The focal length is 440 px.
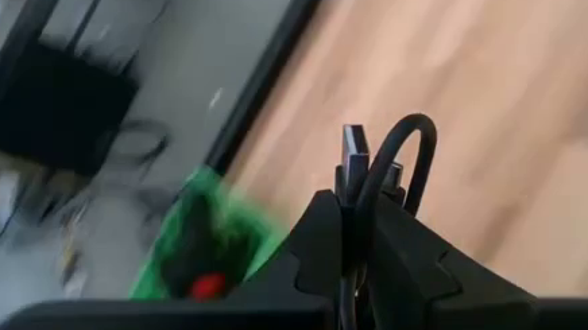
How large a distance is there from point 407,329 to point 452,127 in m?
0.254

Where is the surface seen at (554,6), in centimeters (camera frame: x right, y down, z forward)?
(17.4, -10.6, 27.6)

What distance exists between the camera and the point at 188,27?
2.203 metres

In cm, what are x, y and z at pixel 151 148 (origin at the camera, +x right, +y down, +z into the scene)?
(-65.5, -7.7, 205.3)

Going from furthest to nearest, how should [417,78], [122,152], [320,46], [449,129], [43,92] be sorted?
[122,152]
[43,92]
[320,46]
[417,78]
[449,129]

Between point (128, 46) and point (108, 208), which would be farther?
point (128, 46)

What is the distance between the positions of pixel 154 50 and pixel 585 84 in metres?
2.349

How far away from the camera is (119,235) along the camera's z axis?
6.681ft

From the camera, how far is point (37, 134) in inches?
80.91

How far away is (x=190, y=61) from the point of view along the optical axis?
209.8 centimetres

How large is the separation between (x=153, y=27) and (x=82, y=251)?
48.46 inches

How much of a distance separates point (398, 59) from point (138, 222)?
183.6cm

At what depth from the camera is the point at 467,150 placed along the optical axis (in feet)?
0.942

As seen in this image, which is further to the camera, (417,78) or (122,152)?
(122,152)

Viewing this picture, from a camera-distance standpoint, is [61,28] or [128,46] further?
[128,46]

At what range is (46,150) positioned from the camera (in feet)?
6.900

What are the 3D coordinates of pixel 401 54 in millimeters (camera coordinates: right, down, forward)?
(86, -89, 343)

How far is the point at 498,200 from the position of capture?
0.266 meters

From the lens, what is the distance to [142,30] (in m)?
2.438

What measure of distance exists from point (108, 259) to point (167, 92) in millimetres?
819

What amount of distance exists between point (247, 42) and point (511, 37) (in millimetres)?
1681

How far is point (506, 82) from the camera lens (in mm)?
283

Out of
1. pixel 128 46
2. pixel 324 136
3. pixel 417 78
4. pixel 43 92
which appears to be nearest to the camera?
pixel 417 78
